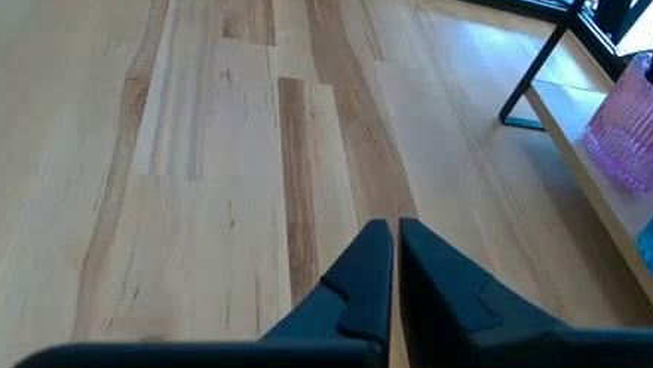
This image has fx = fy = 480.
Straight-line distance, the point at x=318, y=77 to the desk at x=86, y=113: 17.2 cm.
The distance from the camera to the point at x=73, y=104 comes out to 29.6 cm.
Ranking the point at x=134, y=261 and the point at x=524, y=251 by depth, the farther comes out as the point at x=524, y=251.
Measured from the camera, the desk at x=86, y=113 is 29.4 cm away.
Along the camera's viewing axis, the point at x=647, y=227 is 28.7 cm out.
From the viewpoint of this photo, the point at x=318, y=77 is 38.8 cm away.
